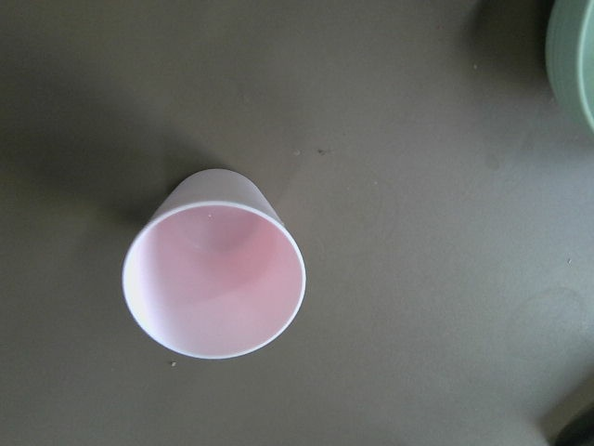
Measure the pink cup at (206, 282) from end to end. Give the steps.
Physical size ~ 7.8 cm
Edges: (152, 337), (275, 214)
Apparent size = sqrt((275 - 152)**2 + (337 - 214)**2) = 174 px
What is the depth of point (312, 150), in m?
0.253
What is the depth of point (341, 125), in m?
0.250
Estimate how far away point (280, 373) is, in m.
0.312
